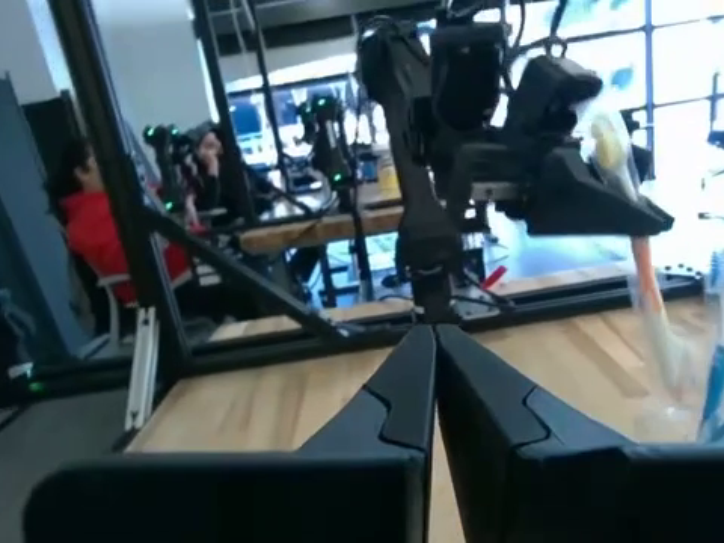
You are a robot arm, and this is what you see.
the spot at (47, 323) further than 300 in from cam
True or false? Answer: false
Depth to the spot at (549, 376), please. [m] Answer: 0.510 m
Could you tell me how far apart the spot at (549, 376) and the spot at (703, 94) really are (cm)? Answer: 458.6 cm
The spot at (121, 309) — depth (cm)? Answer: 214.7 cm
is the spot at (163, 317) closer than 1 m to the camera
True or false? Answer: true
